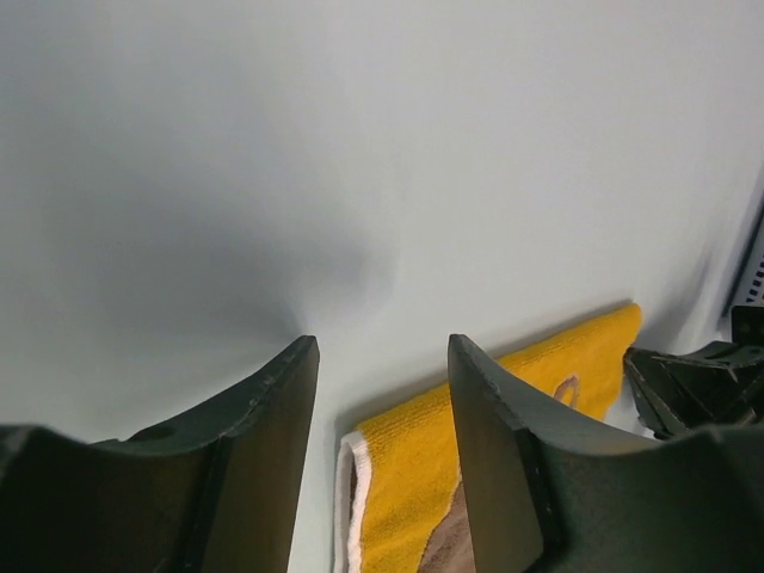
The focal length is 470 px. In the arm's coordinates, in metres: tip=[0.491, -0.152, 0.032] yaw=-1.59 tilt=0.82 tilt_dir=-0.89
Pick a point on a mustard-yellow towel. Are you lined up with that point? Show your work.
Mustard-yellow towel: at (399, 460)
Going straight down, the gripper lands at: (347, 321)
Error right in the image ≈ 0.017 m
Error up in the image ≈ -0.066 m
Image right, in the arm's axes = (cos(yaw), sin(yaw)) = (cos(-1.59), sin(-1.59)) = (-0.019, -1.000)
Image up, in the arm's axes = (-sin(yaw), cos(yaw)) = (1.000, -0.019)
Move = error right * image right + error up * image up = 0.017 * (-0.019, -1.000) + (-0.066) * (1.000, -0.019) = (-0.066, -0.016) m
Goal = tip + move = (0.491, -0.152) + (-0.066, -0.016) = (0.425, -0.168) m
Length of the move = sqrt((-0.066)^2 + (-0.016)^2) = 0.068 m
Lined up (within 0.02 m)? 0.068 >= 0.02, so no
